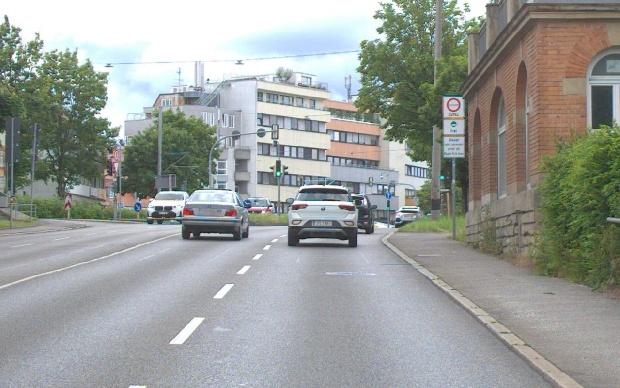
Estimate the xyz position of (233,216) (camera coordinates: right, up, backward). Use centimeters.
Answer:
(-205, -59, -4453)

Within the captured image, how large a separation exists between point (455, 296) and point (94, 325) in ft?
22.5

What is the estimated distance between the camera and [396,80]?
7858 cm

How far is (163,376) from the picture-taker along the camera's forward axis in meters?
12.7

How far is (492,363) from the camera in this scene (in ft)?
46.2

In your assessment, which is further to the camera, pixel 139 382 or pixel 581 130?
pixel 581 130

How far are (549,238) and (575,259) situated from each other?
1117 millimetres

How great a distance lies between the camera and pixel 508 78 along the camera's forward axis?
118ft

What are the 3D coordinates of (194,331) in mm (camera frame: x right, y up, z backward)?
(-1152, -1364, -16673)

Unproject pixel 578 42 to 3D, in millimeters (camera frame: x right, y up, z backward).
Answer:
(4616, 2577, -28446)

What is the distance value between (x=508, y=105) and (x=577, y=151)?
31.2 ft

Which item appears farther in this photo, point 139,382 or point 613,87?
point 613,87

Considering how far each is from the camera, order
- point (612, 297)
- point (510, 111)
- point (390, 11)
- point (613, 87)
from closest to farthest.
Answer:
point (612, 297) < point (613, 87) < point (510, 111) < point (390, 11)

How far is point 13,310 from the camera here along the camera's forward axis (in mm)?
18893

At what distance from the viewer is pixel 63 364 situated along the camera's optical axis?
1355cm

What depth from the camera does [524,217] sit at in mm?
32188

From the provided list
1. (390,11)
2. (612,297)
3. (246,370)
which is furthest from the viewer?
(390,11)

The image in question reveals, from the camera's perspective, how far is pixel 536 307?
19.5 meters

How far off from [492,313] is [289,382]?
6.92m

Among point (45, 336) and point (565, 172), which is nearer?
point (45, 336)

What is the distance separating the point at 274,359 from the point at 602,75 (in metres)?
15.8

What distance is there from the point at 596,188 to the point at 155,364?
11214mm

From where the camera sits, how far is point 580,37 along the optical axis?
2845 centimetres
